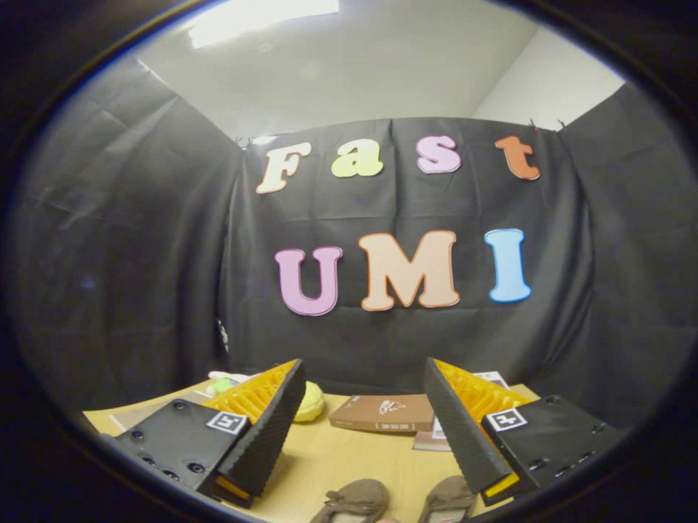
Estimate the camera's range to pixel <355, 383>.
0.869 m.
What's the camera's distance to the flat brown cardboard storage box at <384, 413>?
0.485 m.
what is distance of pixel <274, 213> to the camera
1.133 m.
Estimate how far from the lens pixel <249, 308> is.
1.049 m.
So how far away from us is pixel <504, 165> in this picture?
0.842 m.
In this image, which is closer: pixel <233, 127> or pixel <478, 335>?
Pixel <478, 335>.
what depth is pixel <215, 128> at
0.955 m.
